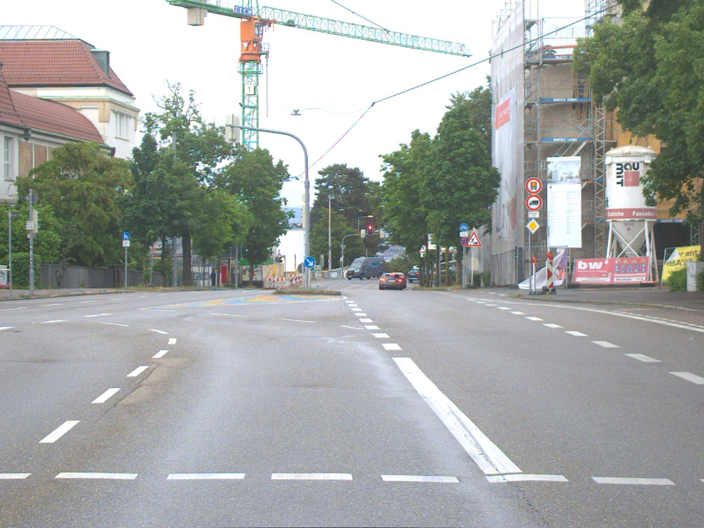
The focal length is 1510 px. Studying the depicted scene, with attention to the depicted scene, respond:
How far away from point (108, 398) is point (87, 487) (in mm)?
5750

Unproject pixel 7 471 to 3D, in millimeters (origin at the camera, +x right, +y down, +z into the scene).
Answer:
(-2324, 1391, 10147)

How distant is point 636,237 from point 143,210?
24.9 m

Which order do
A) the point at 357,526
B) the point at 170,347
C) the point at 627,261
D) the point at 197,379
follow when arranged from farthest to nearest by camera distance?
the point at 627,261, the point at 170,347, the point at 197,379, the point at 357,526

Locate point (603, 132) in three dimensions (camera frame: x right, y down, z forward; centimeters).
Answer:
(1267, -658, 7625)

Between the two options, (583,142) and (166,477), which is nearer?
(166,477)

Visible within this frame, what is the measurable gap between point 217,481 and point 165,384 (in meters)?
6.93

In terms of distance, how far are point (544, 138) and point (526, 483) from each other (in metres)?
71.1

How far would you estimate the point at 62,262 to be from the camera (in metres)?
69.3

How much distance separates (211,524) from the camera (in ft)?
26.9

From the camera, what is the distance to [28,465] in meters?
10.3

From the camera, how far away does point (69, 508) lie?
8668 millimetres

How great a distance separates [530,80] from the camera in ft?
254

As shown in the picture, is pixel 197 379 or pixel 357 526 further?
pixel 197 379

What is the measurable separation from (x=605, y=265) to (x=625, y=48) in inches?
781

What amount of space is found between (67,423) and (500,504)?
16.6 ft

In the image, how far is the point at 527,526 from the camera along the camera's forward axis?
8328mm

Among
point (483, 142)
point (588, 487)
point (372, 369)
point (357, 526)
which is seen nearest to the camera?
point (357, 526)

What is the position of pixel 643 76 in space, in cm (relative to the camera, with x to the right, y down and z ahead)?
(1008, -643, 5222)

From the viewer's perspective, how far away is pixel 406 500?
9.02 m

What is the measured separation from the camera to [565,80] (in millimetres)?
77446

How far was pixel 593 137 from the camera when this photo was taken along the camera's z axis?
7535cm
